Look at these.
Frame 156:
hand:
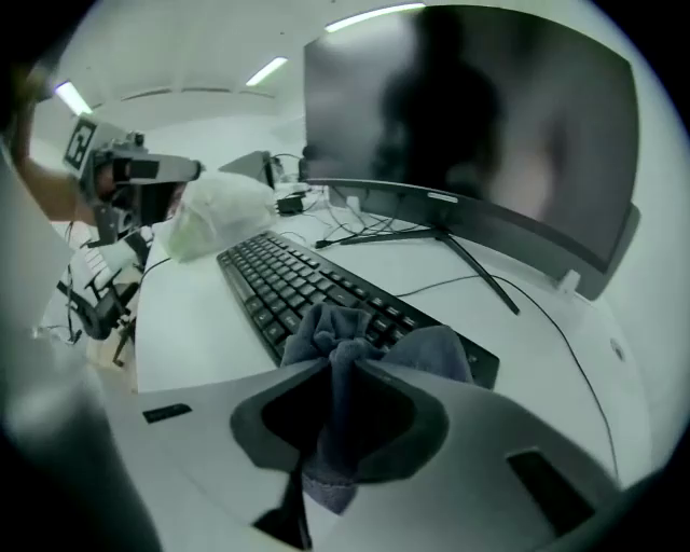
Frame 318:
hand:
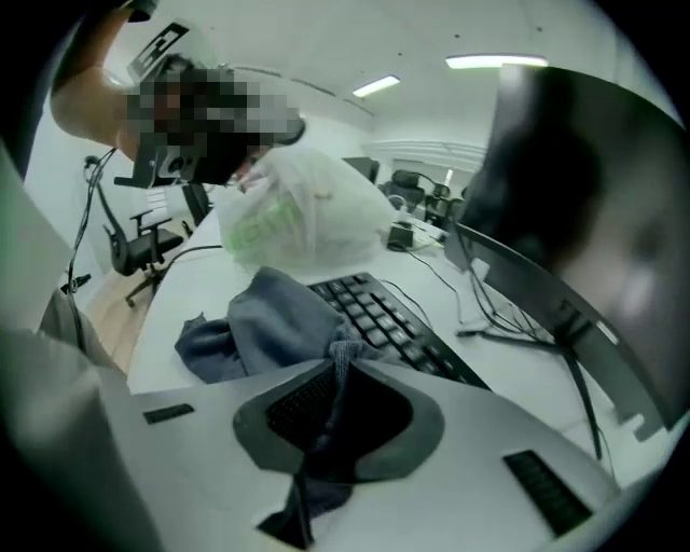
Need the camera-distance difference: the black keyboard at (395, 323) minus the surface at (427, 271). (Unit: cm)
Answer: -16.9
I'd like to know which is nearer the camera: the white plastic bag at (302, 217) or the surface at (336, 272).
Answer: white plastic bag at (302, 217)
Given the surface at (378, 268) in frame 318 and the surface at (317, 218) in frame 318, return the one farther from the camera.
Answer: surface at (378, 268) in frame 318
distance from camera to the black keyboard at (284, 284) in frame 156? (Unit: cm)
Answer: 20.1
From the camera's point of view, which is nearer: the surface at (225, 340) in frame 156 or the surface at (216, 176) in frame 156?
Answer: surface at (225, 340) in frame 156
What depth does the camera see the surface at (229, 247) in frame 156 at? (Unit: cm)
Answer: 34.8
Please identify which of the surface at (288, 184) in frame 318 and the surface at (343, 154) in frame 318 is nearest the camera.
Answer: surface at (288, 184) in frame 318
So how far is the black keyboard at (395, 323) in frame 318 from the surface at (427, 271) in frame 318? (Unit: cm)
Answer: 22.1
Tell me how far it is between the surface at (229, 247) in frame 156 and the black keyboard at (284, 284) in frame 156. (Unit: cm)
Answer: 26.4
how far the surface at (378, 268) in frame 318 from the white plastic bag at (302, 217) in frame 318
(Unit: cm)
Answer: 17.1
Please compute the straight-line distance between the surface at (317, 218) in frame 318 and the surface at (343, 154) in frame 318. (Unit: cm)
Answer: 515.6
